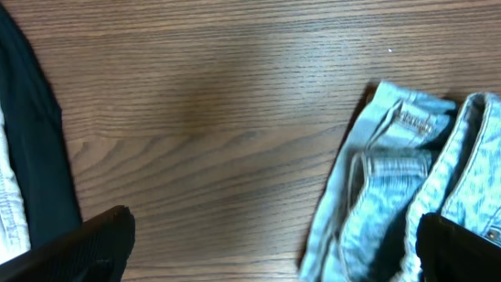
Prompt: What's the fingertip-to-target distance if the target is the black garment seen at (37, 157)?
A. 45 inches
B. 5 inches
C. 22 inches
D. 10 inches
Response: D.

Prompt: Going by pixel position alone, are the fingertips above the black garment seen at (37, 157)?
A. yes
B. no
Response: B.

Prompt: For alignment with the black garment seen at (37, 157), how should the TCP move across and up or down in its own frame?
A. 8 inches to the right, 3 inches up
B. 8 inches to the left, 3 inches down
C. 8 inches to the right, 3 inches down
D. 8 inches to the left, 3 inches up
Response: B.

